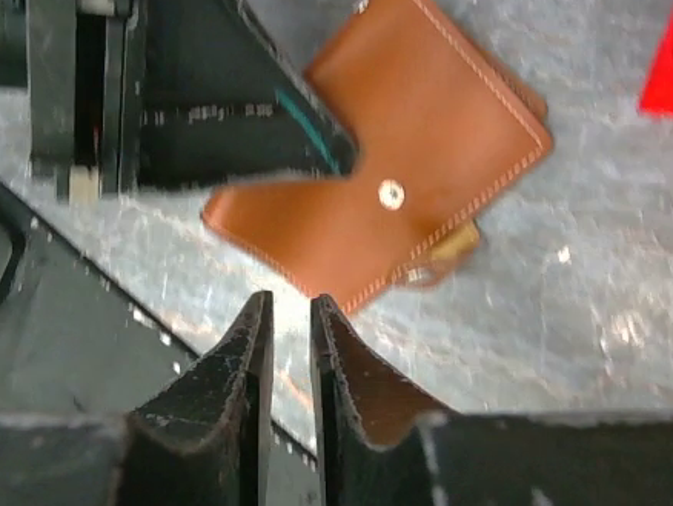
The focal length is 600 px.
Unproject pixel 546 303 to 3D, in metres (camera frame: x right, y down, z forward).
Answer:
(0.073, 0.018, 0.216)

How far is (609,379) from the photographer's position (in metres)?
0.211

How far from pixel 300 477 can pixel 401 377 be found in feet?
0.589

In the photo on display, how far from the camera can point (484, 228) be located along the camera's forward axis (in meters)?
0.220

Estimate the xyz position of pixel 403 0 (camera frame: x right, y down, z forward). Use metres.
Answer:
(0.020, -0.077, 0.183)

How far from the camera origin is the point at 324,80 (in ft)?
0.634

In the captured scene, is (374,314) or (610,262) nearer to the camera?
(610,262)

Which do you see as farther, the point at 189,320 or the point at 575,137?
the point at 189,320

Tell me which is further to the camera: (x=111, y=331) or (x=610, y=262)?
(x=111, y=331)

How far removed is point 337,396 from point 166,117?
0.108 meters

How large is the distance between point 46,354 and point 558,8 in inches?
10.78

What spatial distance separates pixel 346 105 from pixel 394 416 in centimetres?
13.8

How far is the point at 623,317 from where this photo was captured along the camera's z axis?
0.681 feet

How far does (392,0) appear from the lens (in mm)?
183

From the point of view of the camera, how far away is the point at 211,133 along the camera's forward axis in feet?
0.590

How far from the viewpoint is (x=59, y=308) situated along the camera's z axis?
0.292 m

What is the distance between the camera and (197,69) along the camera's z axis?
0.553 ft
